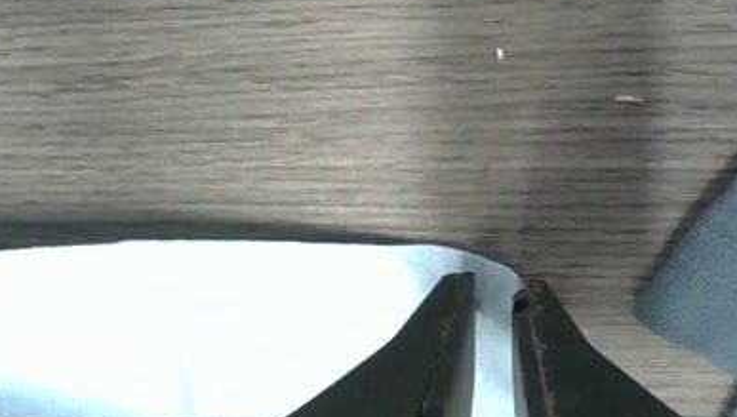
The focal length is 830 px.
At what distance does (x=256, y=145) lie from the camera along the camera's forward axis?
6.05 inches

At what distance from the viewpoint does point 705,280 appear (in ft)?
0.42

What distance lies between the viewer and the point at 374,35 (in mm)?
136

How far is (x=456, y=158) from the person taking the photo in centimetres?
14.1

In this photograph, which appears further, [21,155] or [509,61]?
[21,155]

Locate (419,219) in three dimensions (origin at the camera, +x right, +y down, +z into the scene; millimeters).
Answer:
(10, 2, 148)

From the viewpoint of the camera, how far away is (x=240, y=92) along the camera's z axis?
0.491 ft

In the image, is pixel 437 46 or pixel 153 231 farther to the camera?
pixel 153 231

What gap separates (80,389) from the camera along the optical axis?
0.641ft

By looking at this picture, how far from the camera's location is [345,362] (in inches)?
6.64

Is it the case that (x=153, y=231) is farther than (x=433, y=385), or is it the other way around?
(x=153, y=231)

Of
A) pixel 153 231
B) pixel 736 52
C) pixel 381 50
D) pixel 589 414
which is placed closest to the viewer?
pixel 589 414

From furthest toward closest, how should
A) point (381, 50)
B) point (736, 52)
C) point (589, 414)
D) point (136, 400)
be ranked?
1. point (136, 400)
2. point (381, 50)
3. point (736, 52)
4. point (589, 414)

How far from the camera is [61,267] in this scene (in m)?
0.18

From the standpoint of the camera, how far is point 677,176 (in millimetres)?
128

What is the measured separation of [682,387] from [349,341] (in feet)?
0.21

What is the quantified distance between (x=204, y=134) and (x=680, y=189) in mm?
85

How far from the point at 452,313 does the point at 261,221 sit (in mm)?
52

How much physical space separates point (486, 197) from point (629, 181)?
25 millimetres

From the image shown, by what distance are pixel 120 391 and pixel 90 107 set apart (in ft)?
0.22

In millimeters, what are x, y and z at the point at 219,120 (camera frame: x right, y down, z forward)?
(-26, -16, 154)

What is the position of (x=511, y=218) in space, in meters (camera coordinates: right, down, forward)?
(0.025, 0.002, 0.142)
